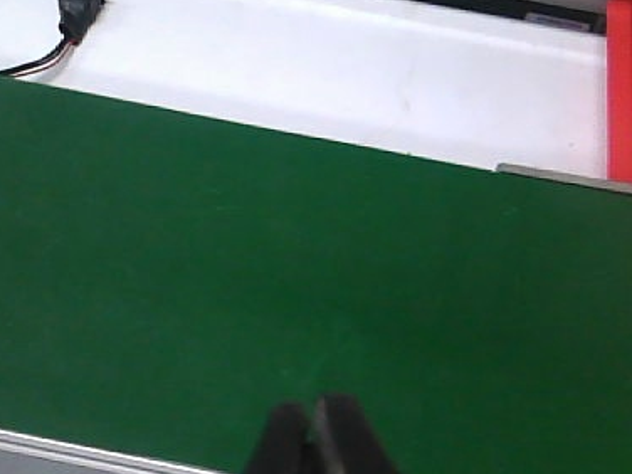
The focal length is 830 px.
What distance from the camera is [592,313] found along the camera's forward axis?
31.6 cm

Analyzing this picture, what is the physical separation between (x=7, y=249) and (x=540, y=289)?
8.01 inches

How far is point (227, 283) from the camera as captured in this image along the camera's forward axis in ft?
1.02

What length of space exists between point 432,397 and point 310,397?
0.143ft

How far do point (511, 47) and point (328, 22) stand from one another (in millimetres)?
108

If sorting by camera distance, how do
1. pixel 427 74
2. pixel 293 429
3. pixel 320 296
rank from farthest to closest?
pixel 427 74 → pixel 320 296 → pixel 293 429

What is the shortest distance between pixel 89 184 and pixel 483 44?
26.2 cm

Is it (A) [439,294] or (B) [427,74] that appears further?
(B) [427,74]

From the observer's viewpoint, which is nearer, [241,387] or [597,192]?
[241,387]

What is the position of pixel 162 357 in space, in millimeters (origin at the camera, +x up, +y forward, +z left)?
(-43, 294, 55)

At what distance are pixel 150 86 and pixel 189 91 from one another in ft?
0.07

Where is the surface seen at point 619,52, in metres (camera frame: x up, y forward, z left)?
(0.098, 0.446, -0.162)

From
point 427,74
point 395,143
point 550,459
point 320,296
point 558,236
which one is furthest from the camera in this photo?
point 427,74

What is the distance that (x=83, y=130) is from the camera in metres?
0.34

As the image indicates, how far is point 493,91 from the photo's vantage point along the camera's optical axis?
0.47 m

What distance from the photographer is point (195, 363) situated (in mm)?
294

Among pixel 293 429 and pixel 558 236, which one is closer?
pixel 293 429

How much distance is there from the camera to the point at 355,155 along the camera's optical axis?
13.66 inches

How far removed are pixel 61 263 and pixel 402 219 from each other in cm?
13.3

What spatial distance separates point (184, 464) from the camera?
27.5cm

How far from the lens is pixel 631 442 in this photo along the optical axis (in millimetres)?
290

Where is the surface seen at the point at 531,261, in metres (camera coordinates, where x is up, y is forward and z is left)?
(-0.010, 0.326, -0.085)

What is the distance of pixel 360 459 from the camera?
0.305 feet
